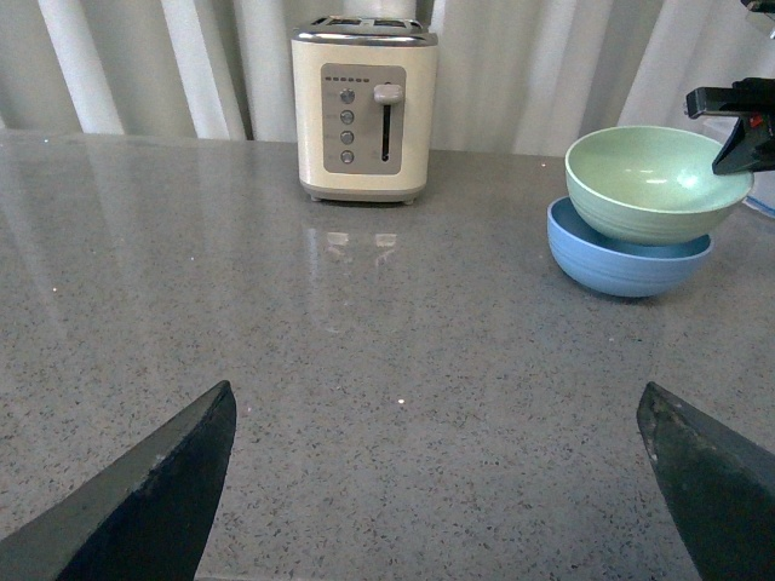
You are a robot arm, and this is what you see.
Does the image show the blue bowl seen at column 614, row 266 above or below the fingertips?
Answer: Above.
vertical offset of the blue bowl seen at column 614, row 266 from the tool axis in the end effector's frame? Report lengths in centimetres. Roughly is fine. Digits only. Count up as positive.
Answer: -11
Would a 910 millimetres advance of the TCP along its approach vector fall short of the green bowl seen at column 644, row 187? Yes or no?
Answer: No.
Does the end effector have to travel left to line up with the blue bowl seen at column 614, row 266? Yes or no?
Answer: No.
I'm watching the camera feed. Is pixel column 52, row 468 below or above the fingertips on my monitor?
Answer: Below.
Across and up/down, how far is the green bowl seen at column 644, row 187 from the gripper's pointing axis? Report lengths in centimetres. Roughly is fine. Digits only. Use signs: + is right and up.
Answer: (+24, -7)
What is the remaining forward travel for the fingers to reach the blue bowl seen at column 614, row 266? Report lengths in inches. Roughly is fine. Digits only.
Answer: 11
